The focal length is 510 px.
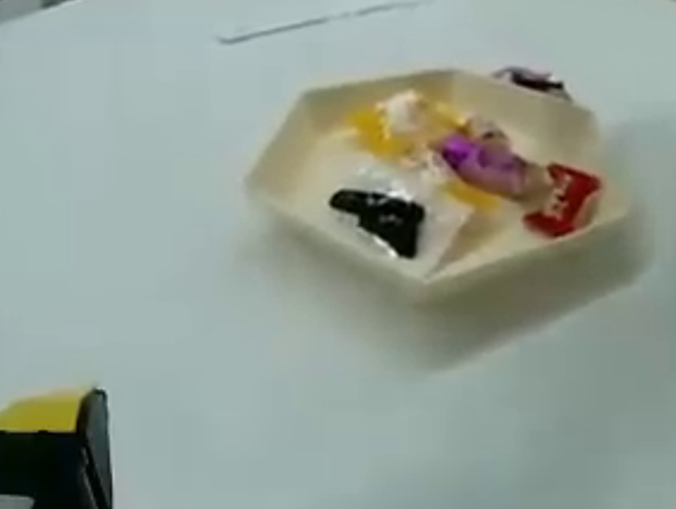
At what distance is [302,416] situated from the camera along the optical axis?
196 mm

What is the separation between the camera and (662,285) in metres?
0.225

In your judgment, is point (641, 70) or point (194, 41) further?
point (194, 41)

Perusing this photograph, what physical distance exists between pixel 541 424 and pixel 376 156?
169 mm

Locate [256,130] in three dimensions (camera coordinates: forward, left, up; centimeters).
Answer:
(37.2, 6.3, 9.3)

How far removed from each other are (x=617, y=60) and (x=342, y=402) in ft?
1.544

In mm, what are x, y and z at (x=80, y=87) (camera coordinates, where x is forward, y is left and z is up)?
(478, 287, 170)

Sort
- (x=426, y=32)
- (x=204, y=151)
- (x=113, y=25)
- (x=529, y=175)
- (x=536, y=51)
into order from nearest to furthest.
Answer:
(x=529, y=175), (x=204, y=151), (x=536, y=51), (x=426, y=32), (x=113, y=25)

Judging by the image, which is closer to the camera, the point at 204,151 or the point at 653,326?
the point at 653,326

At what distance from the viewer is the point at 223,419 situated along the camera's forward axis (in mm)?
196

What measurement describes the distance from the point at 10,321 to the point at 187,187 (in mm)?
146

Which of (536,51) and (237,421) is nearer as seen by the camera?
(237,421)

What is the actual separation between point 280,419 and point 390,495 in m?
0.054

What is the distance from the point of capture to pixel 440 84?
35.5 cm

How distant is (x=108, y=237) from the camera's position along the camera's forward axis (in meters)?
0.286

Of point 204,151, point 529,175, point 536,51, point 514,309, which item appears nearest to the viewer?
point 514,309

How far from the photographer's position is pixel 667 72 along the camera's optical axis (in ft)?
1.407

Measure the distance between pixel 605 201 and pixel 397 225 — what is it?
4.62 inches

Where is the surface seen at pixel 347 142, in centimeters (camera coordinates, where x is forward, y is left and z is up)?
(33.4, -0.6, 7.5)

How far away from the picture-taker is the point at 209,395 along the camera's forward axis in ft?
0.673

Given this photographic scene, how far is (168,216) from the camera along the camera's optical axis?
29.9cm

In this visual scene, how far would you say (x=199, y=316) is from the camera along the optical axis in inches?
9.40

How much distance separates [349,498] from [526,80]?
1.145ft
